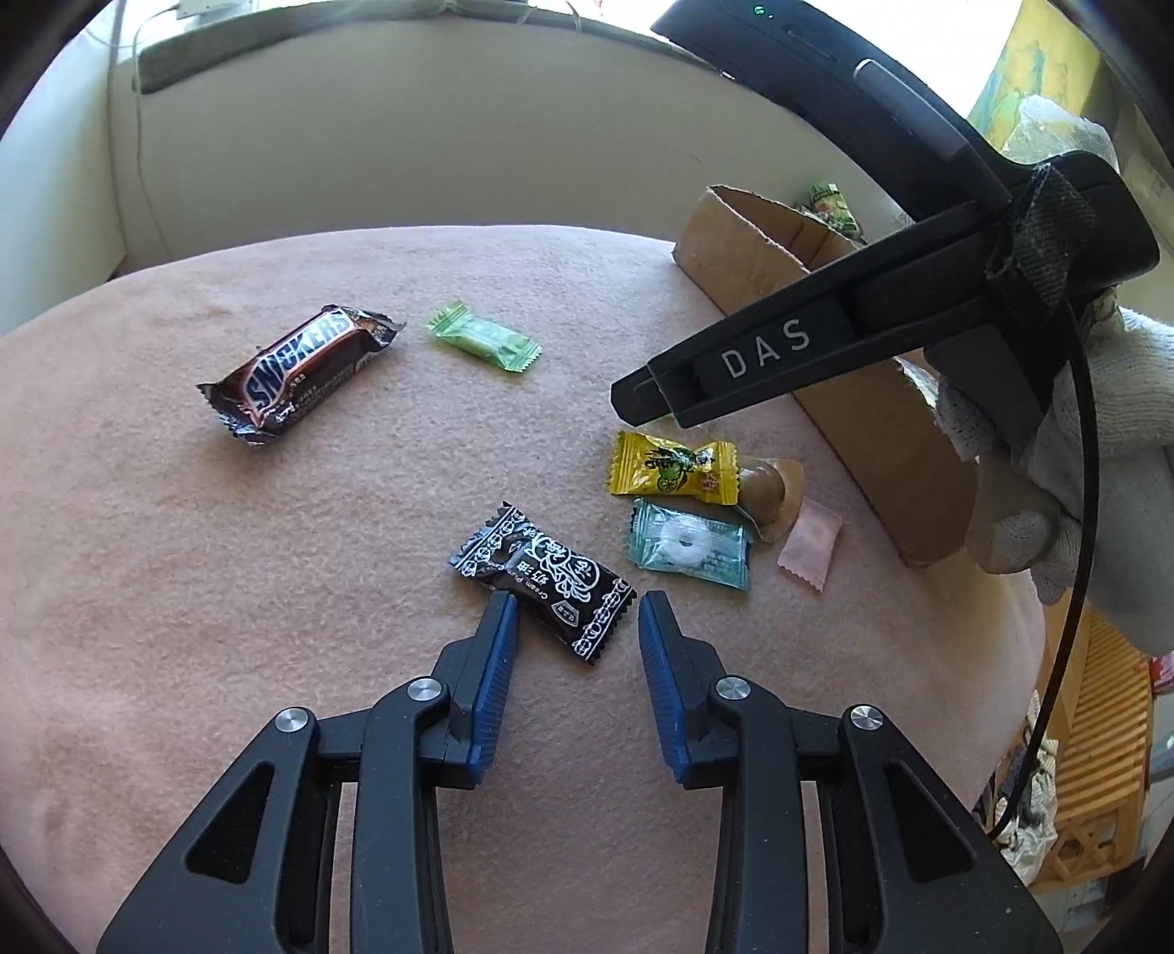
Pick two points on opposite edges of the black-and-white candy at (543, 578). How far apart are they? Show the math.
True span ≈ 5.0 cm
Endpoints: (476, 531), (614, 627)
Span in pixels = √((614 − 476)² + (627 − 531)²) = 168 px
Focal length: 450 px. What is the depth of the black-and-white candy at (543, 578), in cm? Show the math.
Depth = focal length × true span ÷ span in pixels = 450 × 5.0 ÷ 168 = 13.4 cm
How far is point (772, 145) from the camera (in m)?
0.587
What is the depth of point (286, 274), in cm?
18.0
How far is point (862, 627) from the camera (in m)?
0.150
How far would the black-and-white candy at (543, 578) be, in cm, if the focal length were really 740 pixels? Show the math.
Depth = focal length × true span ÷ span in pixels = 740 × 5.0 ÷ 168 = 22.0 cm
